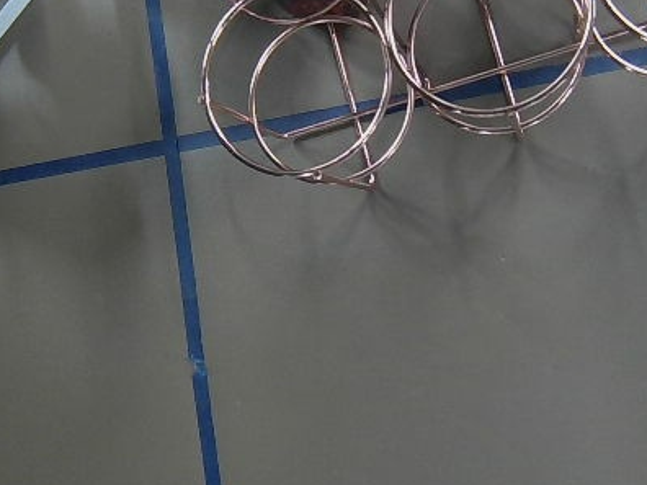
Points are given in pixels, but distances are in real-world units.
> Based on this photo, what's the distance between the point at [590, 278] and the point at [571, 358]? Roughly is fine. Use a full sentence.
The point at [590, 278] and the point at [571, 358] sit about 0.04 metres from each other.
> distance camera the point at [590, 278]
Roughly is fine. Tell me briefly.
The point at [590, 278] sits 0.40 metres from the camera.
> Distance between the point at [170, 441] and the point at [58, 134] please
Roughly is fine. Use a full sentence.
In the real scene, the point at [170, 441] and the point at [58, 134] are separated by 0.20 metres, point to point.
